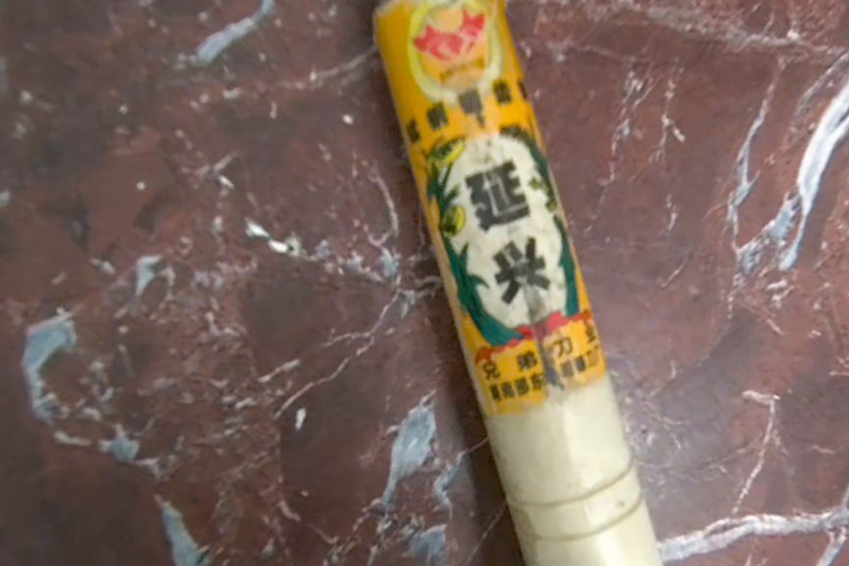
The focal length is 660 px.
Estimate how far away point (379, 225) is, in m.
0.120
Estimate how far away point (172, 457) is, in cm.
11.6
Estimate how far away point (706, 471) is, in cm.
14.0
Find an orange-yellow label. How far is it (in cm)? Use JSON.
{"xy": [490, 202], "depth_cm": 10.3}
